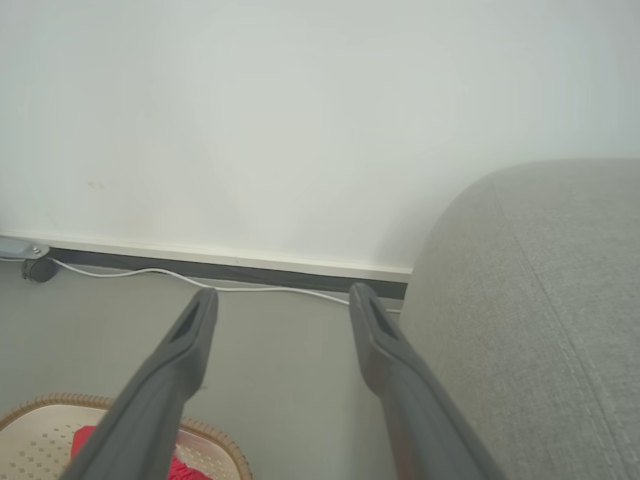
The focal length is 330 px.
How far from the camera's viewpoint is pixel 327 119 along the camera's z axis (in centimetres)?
46.4

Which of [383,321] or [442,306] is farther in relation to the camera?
[442,306]

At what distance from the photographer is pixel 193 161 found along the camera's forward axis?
526 mm

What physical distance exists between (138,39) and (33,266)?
1.824ft

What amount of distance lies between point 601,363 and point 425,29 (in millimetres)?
370

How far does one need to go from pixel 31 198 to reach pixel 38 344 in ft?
1.013

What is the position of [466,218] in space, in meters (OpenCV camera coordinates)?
(0.128, -0.019, 0.309)

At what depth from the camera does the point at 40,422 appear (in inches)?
11.95

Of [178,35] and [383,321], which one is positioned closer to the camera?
[383,321]

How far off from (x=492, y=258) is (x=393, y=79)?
27.4cm

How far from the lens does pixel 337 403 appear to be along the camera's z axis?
0.478 meters

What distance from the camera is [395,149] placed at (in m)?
0.479

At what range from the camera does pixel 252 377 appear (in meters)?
0.506

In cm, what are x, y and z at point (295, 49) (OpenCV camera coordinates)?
(-3.1, -23.2, 41.3)

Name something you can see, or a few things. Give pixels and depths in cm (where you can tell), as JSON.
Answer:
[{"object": "seat", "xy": [573, 321], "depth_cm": 18.0}, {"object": "white cable", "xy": [173, 274]}, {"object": "basket", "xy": [52, 434], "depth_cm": 31.7}]

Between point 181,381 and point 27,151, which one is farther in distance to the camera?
point 27,151

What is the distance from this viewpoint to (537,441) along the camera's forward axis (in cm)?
15.4

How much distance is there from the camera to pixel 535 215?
0.255 metres
